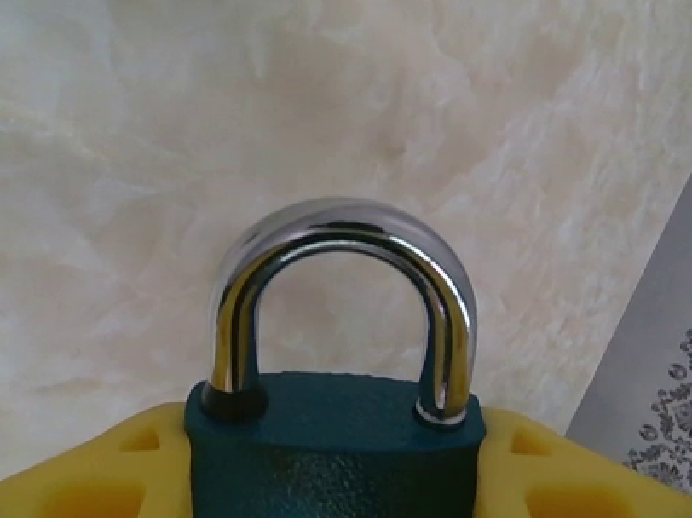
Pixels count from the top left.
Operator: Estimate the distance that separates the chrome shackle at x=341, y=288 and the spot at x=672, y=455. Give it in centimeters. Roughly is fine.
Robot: 45 cm
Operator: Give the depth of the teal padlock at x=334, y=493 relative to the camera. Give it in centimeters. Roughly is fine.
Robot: 8 cm
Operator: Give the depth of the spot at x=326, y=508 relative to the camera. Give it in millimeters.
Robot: 78 mm
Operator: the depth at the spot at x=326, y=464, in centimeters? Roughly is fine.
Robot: 8 cm
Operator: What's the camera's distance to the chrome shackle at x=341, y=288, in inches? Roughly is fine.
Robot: 11 in
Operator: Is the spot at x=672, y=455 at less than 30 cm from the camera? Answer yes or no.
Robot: no
